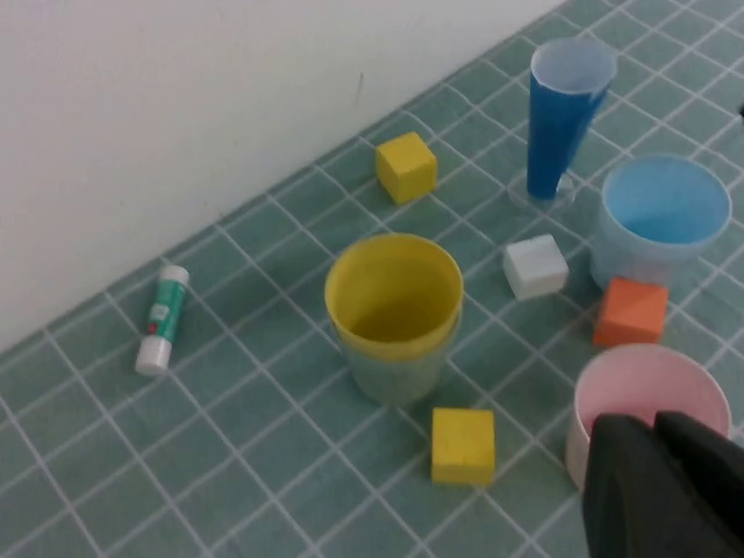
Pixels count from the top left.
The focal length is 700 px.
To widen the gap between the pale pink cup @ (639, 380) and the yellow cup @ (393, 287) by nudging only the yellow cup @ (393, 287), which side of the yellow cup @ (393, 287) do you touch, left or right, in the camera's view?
right

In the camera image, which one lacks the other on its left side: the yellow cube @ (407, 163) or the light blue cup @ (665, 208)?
the yellow cube

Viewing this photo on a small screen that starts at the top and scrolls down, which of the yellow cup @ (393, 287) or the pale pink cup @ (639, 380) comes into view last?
the pale pink cup

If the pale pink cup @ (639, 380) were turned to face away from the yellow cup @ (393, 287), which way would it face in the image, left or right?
right

